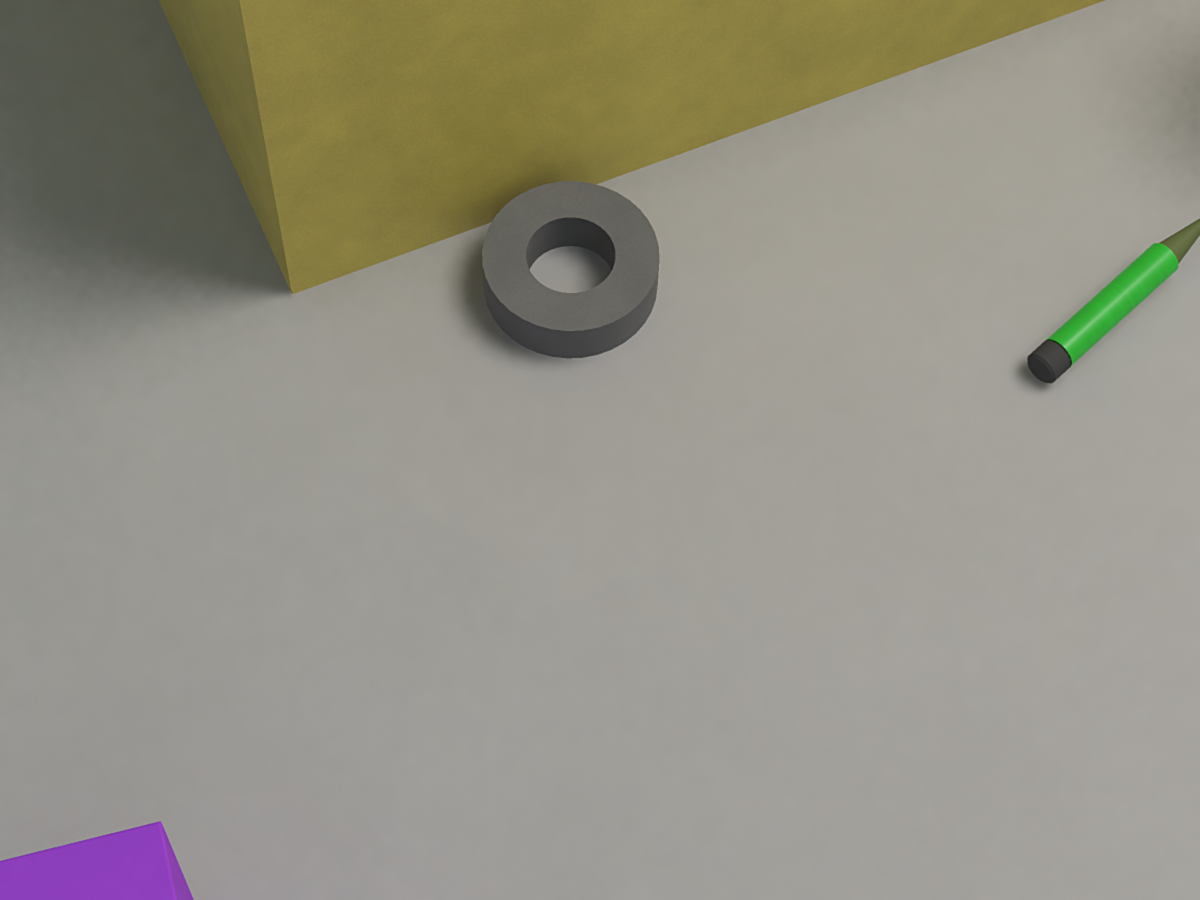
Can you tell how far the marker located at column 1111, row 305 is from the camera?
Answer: 879 mm
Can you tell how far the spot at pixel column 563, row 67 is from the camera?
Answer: 843 mm
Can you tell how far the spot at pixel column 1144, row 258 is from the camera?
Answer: 889 mm
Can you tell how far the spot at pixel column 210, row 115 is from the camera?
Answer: 927 mm
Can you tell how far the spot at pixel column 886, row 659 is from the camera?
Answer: 827 mm
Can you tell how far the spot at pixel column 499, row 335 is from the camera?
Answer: 884 mm
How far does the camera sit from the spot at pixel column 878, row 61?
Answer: 927 mm
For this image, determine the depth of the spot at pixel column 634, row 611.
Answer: 833 mm
